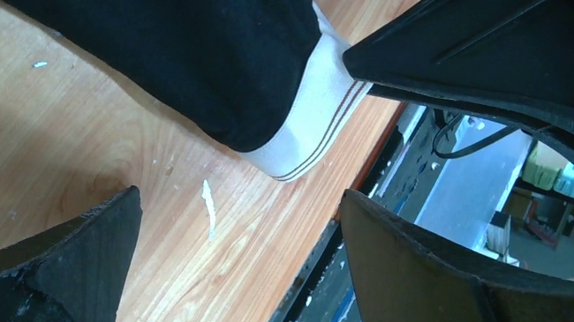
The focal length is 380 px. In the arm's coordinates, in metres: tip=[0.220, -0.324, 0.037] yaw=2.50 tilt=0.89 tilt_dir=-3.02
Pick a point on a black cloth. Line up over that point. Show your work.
Black cloth: at (187, 9)
Spot straight below the gripper: (192, 173)
Error right in the picture ≈ -0.017 m
Error up in the picture ≈ 0.068 m
Picture right, in the arm's axes = (cos(yaw), sin(yaw)) = (cos(2.50), sin(2.50)) = (-0.801, 0.598)
Picture up, in the arm's axes = (-sin(yaw), cos(yaw)) = (-0.598, -0.801)
Move = error right * picture right + error up * picture up = -0.017 * (-0.801, 0.598) + 0.068 * (-0.598, -0.801) = (-0.027, -0.065) m
New position = tip + move = (0.220, -0.324) + (-0.027, -0.065) = (0.193, -0.389) m
Distance to move = sqrt((-0.027)^2 + (-0.065)^2) = 0.070 m
Lined up before moving (within 0.02 m)? 0.070 >= 0.02, so no
